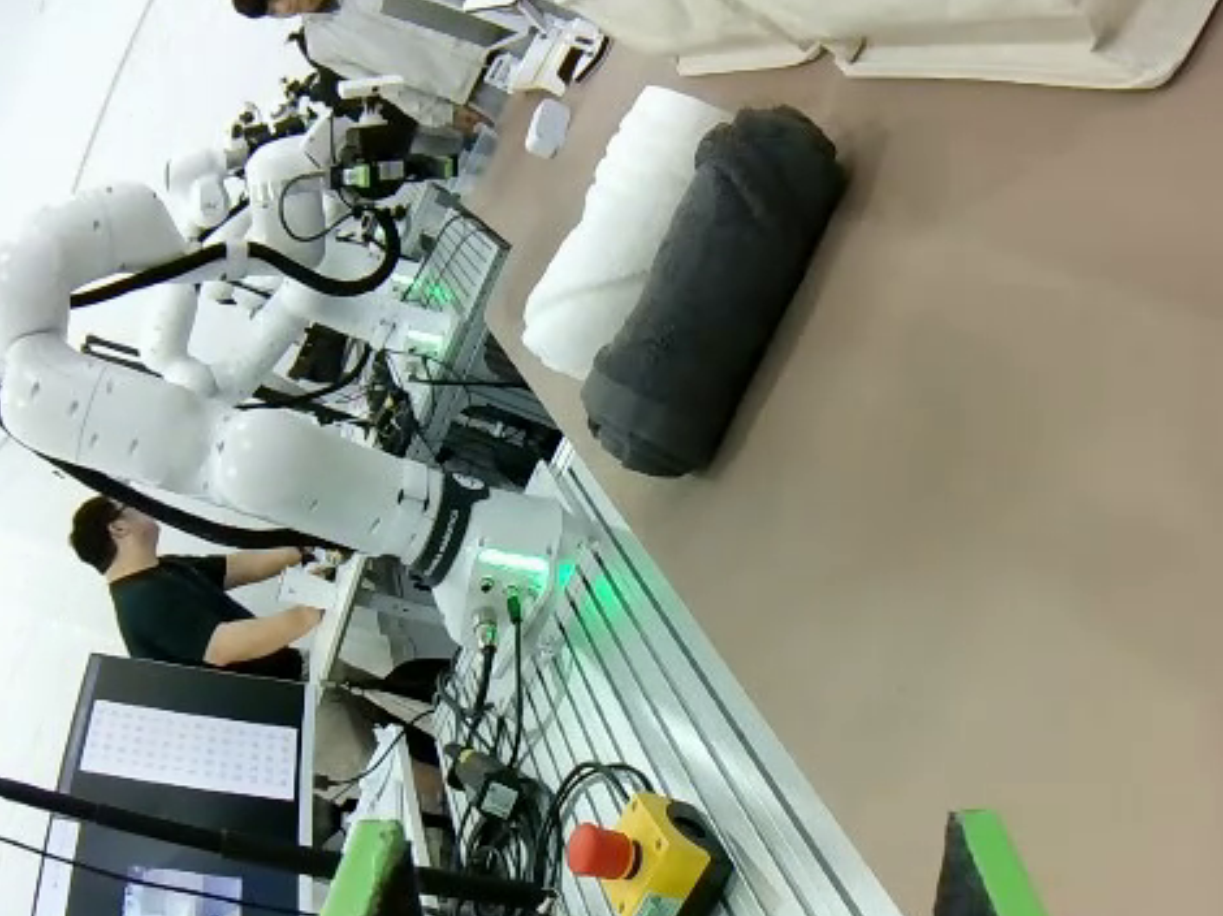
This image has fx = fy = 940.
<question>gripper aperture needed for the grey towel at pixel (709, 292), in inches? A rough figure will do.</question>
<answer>Somewhere near 3 inches.</answer>
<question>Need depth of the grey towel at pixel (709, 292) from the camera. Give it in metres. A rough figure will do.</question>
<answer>Looks like 0.47 metres.</answer>
